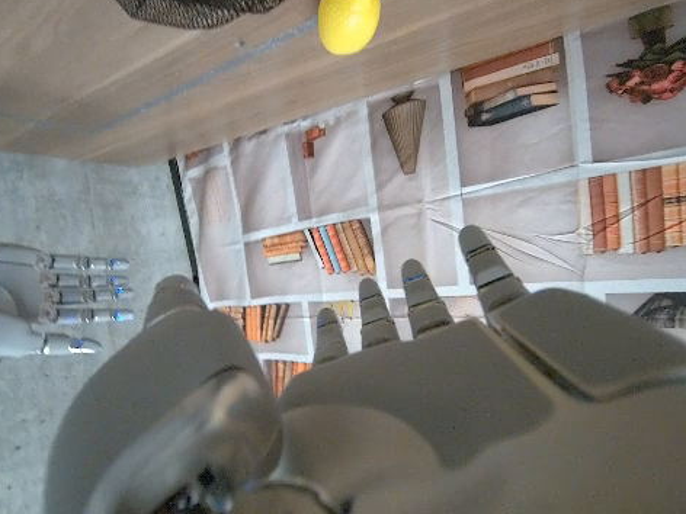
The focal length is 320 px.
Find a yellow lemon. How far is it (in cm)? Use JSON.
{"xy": [349, 21], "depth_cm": 31.3}
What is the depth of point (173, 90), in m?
0.508
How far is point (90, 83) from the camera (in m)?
0.457
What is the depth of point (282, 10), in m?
0.353
